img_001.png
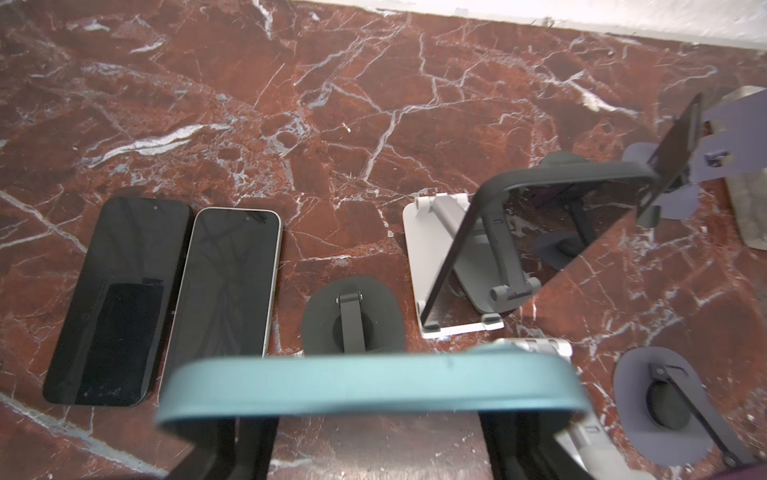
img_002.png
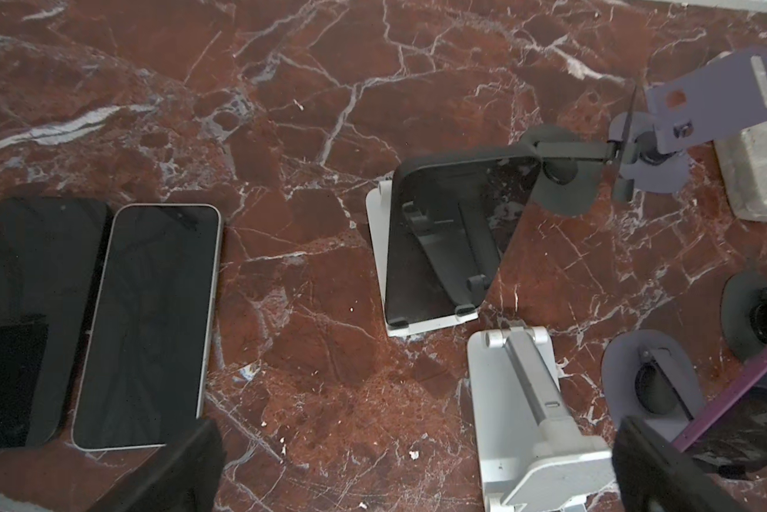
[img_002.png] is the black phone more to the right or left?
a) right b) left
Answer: b) left
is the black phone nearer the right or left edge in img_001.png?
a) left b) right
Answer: a) left
